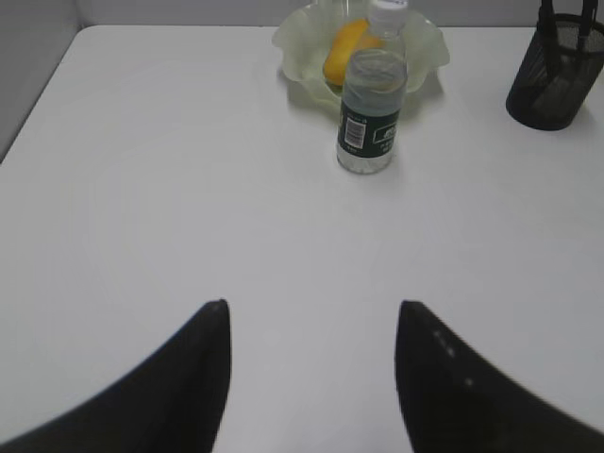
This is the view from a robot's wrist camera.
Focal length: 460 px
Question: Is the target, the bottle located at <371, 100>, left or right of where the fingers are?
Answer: Right

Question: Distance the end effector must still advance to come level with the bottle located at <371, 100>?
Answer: 32.8cm

